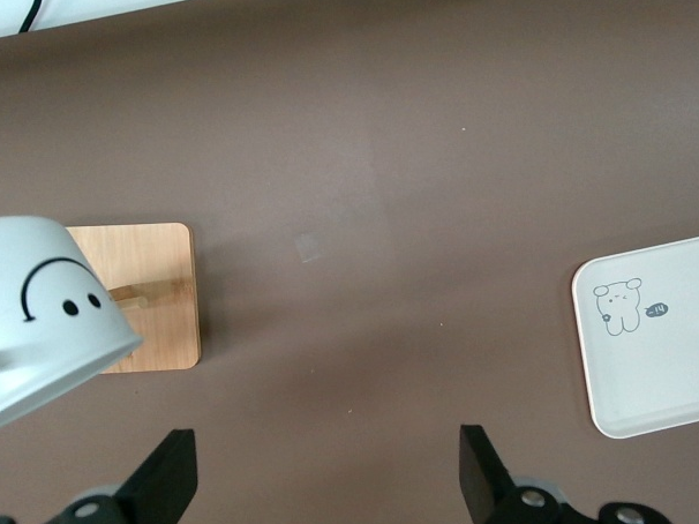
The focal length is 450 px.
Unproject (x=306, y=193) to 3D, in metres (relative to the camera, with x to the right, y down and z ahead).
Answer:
(-0.047, -0.075, 0.490)

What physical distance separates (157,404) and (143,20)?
412 mm

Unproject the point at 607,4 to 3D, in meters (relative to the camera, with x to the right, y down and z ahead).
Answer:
(0.288, -0.288, 0.493)

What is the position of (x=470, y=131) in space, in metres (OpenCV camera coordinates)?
(0.134, -0.145, 0.494)

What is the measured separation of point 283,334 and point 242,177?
0.581 feet

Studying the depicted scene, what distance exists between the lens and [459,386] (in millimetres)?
511

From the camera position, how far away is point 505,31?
490 mm

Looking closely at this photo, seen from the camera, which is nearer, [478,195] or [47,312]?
[47,312]

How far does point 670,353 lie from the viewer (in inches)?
20.44

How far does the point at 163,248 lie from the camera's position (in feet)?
1.569

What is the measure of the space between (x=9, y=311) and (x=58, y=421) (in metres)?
0.341

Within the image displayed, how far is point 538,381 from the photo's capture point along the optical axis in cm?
51.5

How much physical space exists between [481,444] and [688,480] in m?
0.588

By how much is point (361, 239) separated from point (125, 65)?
1.016 ft

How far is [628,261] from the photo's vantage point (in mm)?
509

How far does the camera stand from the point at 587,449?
0.522 metres

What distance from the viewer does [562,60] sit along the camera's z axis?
1.621 feet

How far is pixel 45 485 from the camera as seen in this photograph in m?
0.496

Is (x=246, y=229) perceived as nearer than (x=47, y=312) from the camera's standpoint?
No

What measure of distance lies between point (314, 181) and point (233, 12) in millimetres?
197
